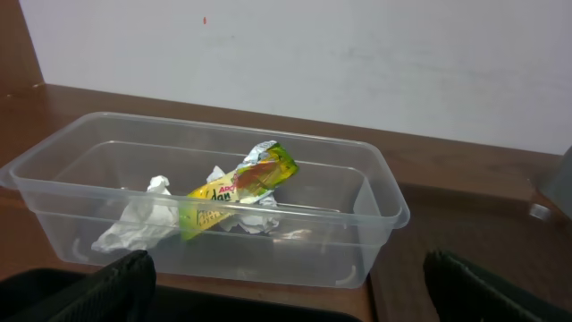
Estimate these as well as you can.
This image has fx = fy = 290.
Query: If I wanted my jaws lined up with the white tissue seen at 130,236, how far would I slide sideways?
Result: 5.2 in to the left
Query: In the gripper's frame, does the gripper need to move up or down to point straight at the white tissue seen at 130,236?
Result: down
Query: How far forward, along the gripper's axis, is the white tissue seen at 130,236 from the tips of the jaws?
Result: ~4.7 in
